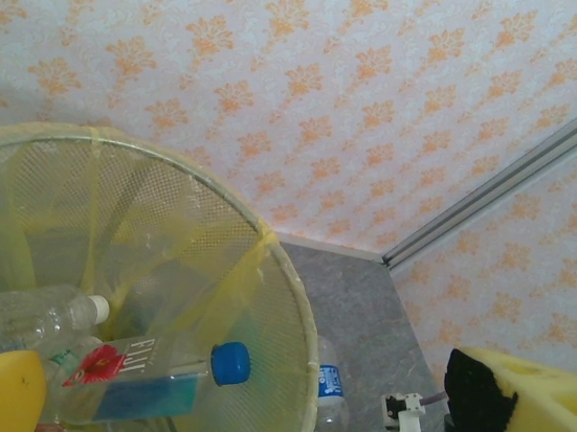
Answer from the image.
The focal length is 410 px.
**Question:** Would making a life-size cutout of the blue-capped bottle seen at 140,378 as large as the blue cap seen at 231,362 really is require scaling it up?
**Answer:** No.

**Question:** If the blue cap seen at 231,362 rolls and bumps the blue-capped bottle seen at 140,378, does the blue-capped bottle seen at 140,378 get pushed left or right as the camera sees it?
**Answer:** Left.

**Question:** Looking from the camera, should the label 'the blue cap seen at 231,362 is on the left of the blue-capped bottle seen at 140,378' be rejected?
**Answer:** Yes.

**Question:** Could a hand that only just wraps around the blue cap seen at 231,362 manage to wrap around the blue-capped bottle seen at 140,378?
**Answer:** No.

